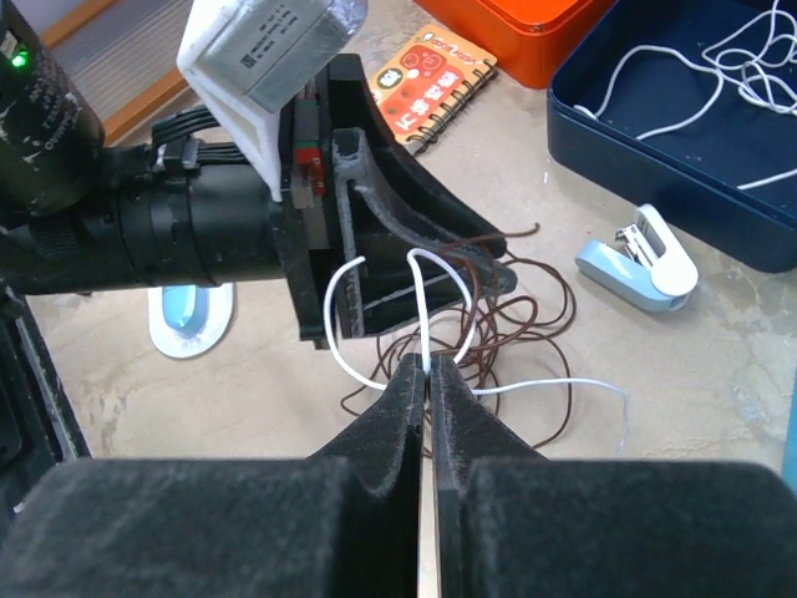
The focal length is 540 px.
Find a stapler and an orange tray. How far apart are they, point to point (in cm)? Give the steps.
Stapler: pixel (649, 273), depth ≈ 31.8 cm
Orange tray: pixel (527, 30), depth ≈ 36.7 cm
Offset in the image plane ≈ 18.0 cm
Depth offset = 36.7 - 31.8 = 4.9 cm
Total distance = √(offset in the image plane² + depth offset²) = √(18.0² + 4.9²) = 18.7 cm
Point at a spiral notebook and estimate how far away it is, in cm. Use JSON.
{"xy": [440, 69], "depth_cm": 42.5}
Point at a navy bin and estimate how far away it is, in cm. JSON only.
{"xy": [678, 171], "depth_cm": 30.6}
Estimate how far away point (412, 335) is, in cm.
36.1
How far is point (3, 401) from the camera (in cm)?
39.9
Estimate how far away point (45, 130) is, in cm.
15.1
